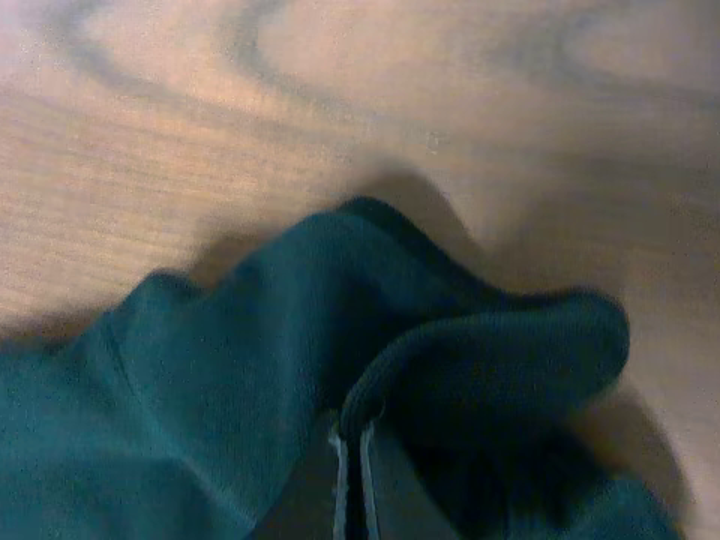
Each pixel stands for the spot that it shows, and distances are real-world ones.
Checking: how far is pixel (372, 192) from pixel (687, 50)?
10.1 cm.
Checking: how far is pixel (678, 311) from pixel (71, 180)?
22.7 cm.
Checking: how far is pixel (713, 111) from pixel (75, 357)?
23.1 cm.
